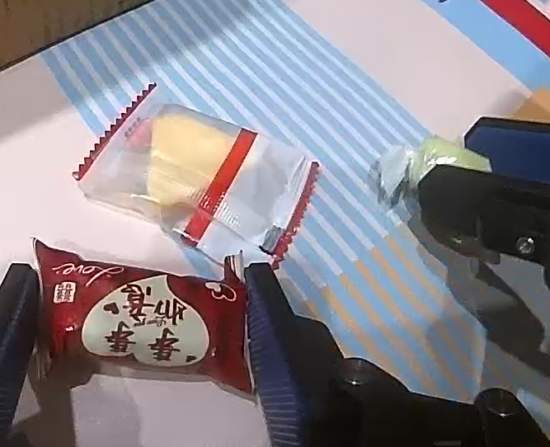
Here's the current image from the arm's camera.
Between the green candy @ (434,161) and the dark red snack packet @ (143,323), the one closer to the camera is the dark red snack packet.
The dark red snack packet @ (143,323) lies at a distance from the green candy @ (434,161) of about 9.3 centimetres.
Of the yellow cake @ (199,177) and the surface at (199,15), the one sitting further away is the surface at (199,15).
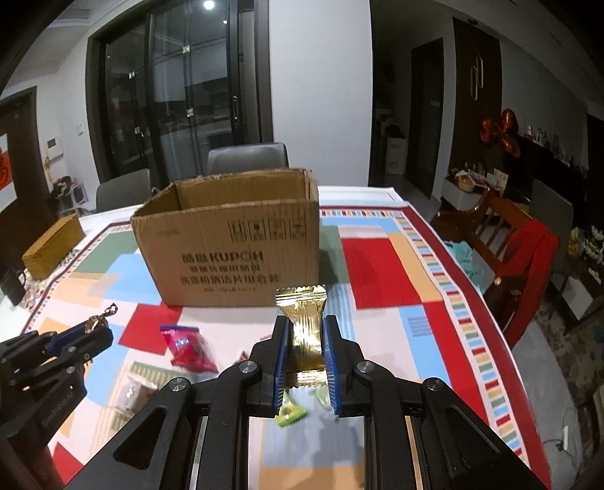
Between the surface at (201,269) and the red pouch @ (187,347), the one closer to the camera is the red pouch @ (187,347).
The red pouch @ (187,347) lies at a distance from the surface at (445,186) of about 262.5 centimetres.
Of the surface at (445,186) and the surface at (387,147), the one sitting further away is the surface at (387,147).
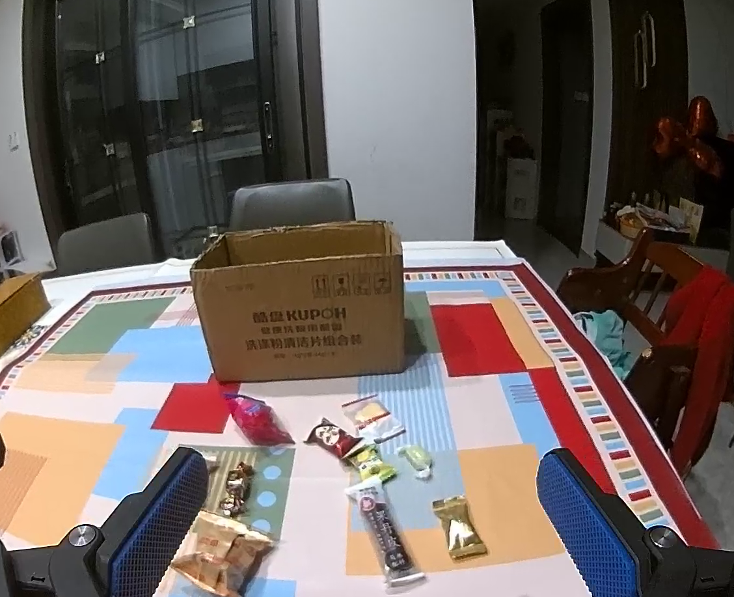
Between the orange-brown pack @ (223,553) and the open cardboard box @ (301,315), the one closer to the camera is the orange-brown pack.
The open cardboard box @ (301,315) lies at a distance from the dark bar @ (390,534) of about 24.6 centimetres.
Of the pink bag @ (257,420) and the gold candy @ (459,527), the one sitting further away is the pink bag.
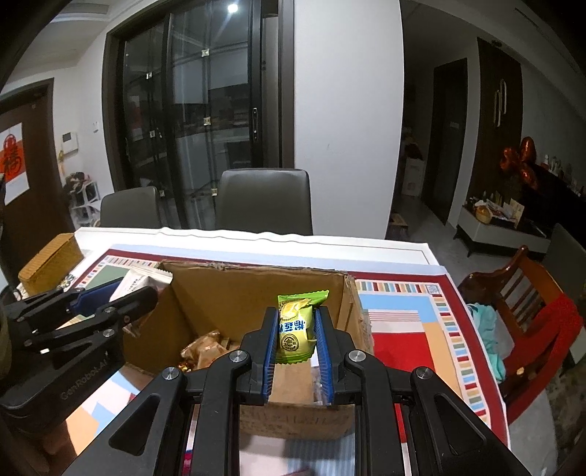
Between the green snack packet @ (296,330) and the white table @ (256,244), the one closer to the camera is the green snack packet.
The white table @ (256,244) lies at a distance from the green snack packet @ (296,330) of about 48.8 centimetres.
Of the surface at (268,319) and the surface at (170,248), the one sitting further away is the surface at (170,248).
